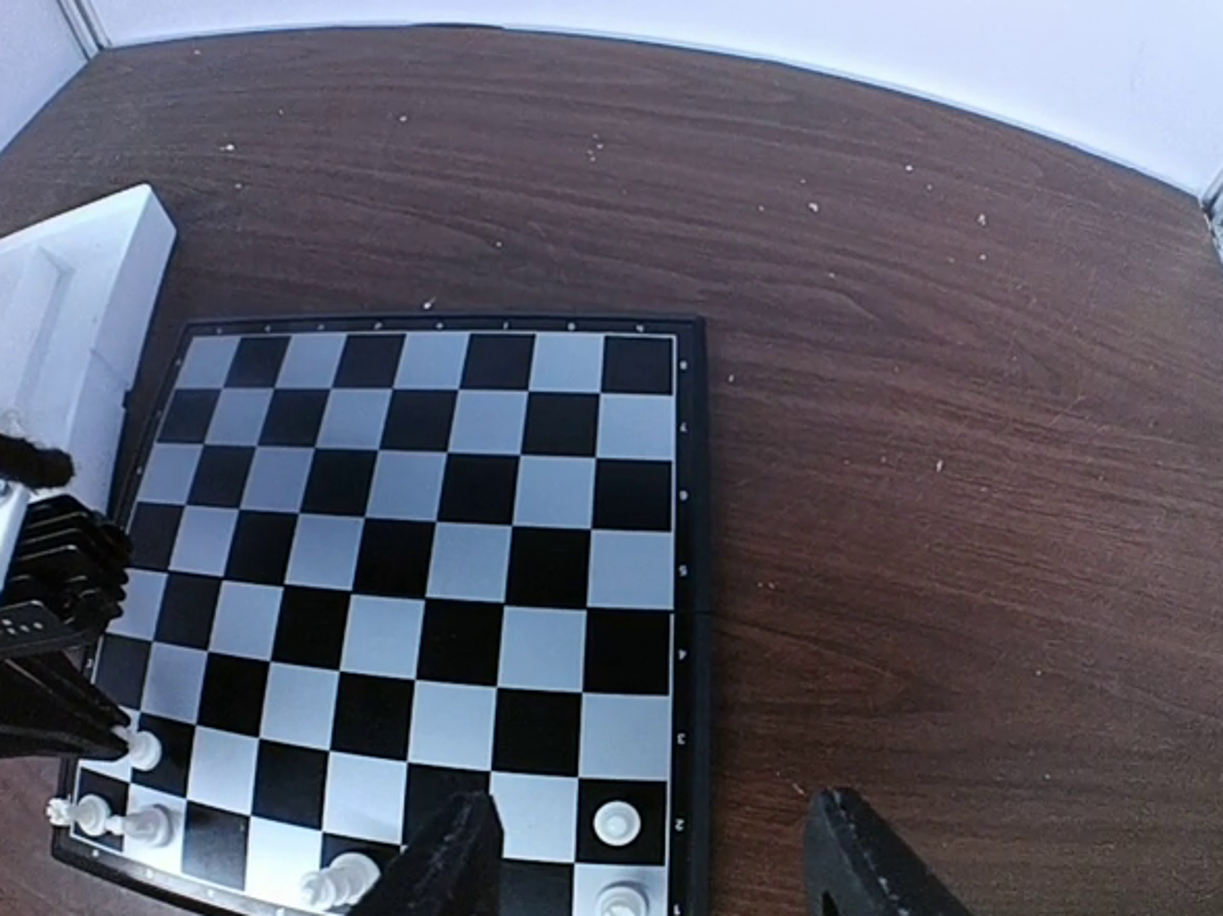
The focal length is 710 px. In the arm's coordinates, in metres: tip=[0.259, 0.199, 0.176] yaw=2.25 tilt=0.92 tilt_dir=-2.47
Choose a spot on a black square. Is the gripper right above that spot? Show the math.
Black square: pixel (537, 726)
Where the gripper would land: (653, 819)
Gap right in the picture: about -0.041 m
Gap up in the picture: about 0.034 m
Picture right, in the arm's axes = (cos(yaw), sin(yaw)) = (cos(2.25), sin(2.25)) = (-0.628, 0.778)
Picture up, in the arm's axes = (-sin(yaw), cos(yaw)) = (-0.778, -0.628)
Move = gap right * picture right + gap up * picture up = -0.041 * (-0.628, 0.778) + 0.034 * (-0.778, -0.628) = (-0.001, -0.053) m
Target = tip + move = (0.259, 0.199) + (-0.001, -0.053) = (0.258, 0.146) m
Distance to move = sqrt((-0.001)^2 + (-0.053)^2) = 0.053 m
Lined up (within 0.02 m)? 0.053 >= 0.02, so no
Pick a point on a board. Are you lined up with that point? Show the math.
Board: pixel (421, 570)
Where the gripper would land: (653, 819)
Gap right in the picture: about -0.090 m
Gap up in the picture: about 0.093 m
Picture right, in the arm's axes = (cos(yaw), sin(yaw)) = (cos(2.25), sin(2.25)) = (-0.628, 0.778)
Picture up, in the arm's axes = (-sin(yaw), cos(yaw)) = (-0.778, -0.628)
Move = gap right * picture right + gap up * picture up = -0.090 * (-0.628, 0.778) + 0.093 * (-0.778, -0.628) = (-0.016, -0.128) m
Target = tip + move = (0.259, 0.199) + (-0.016, -0.128) = (0.243, 0.071) m
Distance to move = sqrt((-0.016)^2 + (-0.128)^2) = 0.129 m
Lined up (within 0.02 m)? 0.129 >= 0.02, so no
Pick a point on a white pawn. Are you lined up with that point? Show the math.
White pawn: pixel (338, 883)
Where the gripper would land: (653, 819)
Gap right in the picture: about -0.106 m
Gap up in the picture: about -0.030 m
Picture right, in the arm's axes = (cos(yaw), sin(yaw)) = (cos(2.25), sin(2.25)) = (-0.628, 0.778)
Picture up, in the arm's axes = (-sin(yaw), cos(yaw)) = (-0.778, -0.628)
Move = gap right * picture right + gap up * picture up = -0.106 * (-0.628, 0.778) + (-0.030) * (-0.778, -0.628) = (0.090, -0.064) m
Target = tip + move = (0.259, 0.199) + (0.090, -0.064) = (0.349, 0.135) m
Distance to move = sqrt(0.090^2 + (-0.064)^2) = 0.110 m
Lined up (within 0.02 m)? 0.110 >= 0.02, so no
